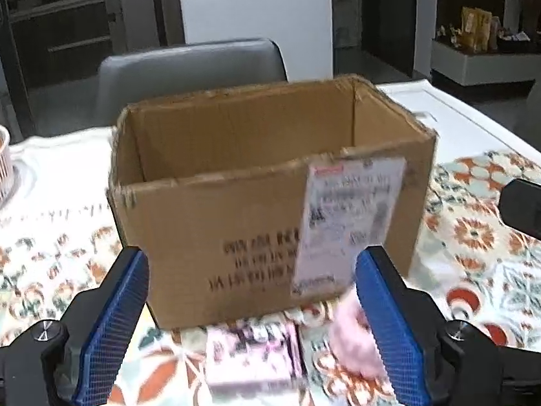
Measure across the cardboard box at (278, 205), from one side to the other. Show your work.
Real size ≈ 20.5 cm
Opposite edges: (259, 85), (294, 305)
Size in the image = √((294 - 259)² + (305 - 85)²) = 223 px
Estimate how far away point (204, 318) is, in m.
0.31
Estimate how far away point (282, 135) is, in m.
0.40
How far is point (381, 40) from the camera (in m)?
3.30
